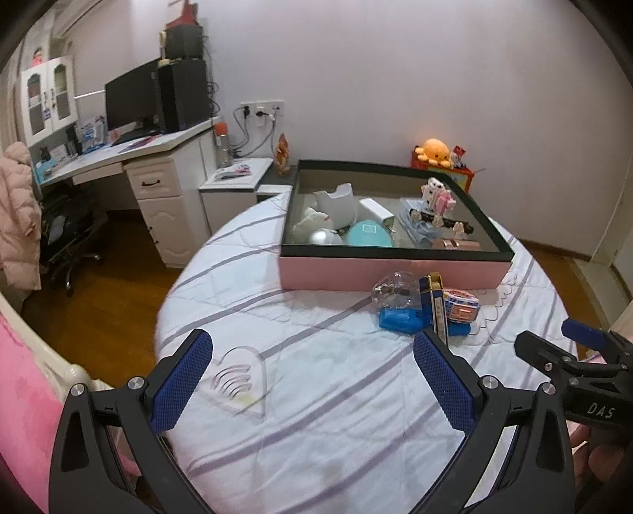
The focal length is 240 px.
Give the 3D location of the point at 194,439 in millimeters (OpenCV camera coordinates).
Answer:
(-91, 140, 136)

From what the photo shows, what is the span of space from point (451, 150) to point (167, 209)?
61.61 inches

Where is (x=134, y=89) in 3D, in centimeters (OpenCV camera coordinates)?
(-102.1, -99.5, 86.0)

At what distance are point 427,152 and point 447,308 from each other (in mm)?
1125

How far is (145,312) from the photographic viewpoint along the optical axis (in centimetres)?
103.5

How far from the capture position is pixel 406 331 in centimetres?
21.2

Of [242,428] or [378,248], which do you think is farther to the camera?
[378,248]

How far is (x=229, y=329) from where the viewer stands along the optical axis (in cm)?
21.4

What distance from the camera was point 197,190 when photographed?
1.070 meters

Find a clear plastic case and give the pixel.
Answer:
[393, 295]

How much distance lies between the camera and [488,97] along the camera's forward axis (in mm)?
874

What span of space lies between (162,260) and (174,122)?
2.741 feet

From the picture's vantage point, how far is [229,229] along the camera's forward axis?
33.7cm

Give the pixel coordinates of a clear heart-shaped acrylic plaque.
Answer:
[241,380]

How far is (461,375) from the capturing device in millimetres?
68

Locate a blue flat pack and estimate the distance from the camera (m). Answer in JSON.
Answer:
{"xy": [399, 319], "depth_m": 0.214}

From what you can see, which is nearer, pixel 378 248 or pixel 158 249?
pixel 378 248

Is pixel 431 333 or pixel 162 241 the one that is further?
pixel 162 241

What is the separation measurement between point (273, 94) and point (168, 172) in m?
0.690

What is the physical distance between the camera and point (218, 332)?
0.692 ft
